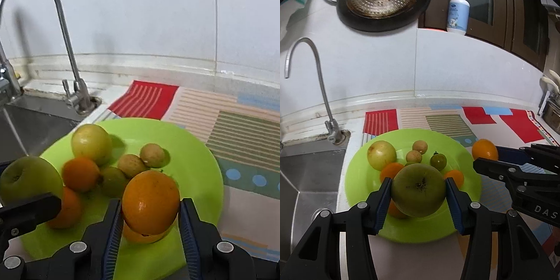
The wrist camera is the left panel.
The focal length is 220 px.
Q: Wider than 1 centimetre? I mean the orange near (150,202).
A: Yes.
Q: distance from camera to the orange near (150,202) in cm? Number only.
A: 10.4
